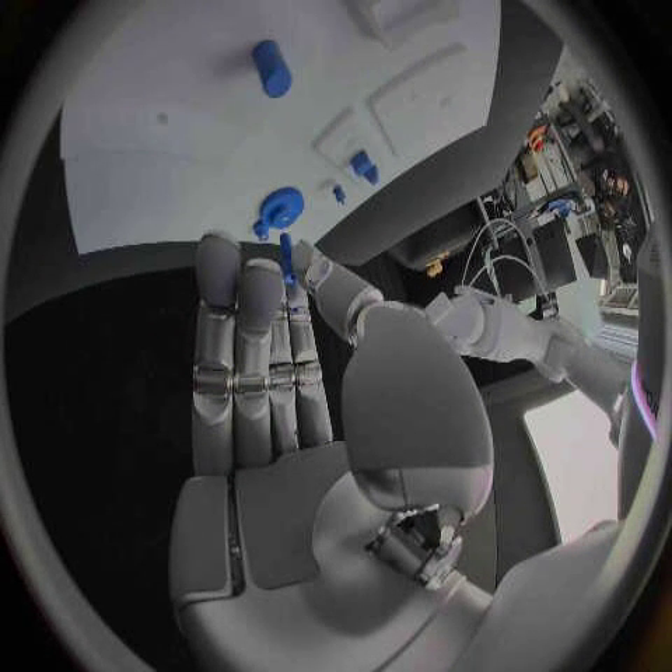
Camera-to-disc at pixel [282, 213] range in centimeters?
22.0

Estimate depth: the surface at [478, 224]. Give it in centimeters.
93.2

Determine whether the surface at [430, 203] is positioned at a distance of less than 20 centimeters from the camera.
No.

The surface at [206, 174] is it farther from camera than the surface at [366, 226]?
No.

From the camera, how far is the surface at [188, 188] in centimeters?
12.9

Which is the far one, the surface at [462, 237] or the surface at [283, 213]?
surface at [462, 237]

